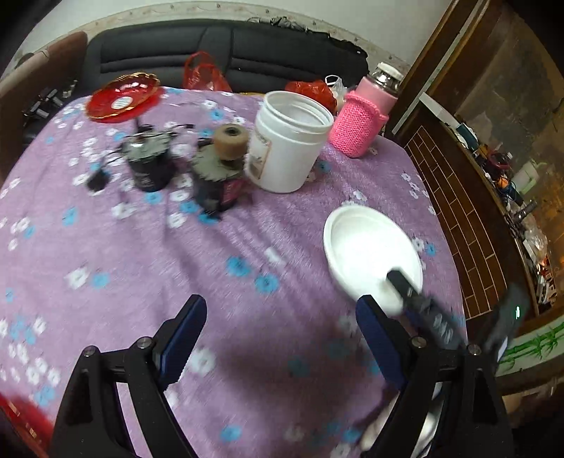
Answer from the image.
How much distance separates the camera from the bowl at 370,250?
The estimated depth of the bowl at 370,250 from the camera is 250mm.
Is the red plate at 123,94 nearer than 180mm to the camera or not? (yes/no)
No.
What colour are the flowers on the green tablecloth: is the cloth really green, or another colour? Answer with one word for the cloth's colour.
Purple
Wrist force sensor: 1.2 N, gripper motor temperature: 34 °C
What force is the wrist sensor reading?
The wrist force sensor reads 1.2 N.
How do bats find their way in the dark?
Many bats make high-pitched calls and listen for the echoes.
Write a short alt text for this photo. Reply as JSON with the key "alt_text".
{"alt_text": "Black gripper fingers over a table with a purple floral tablecloth and assorted household items"}
From the camera's point of view, is pixel 116,265 more than 400mm away? (yes/no)
No.
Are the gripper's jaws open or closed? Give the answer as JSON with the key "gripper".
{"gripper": "open"}
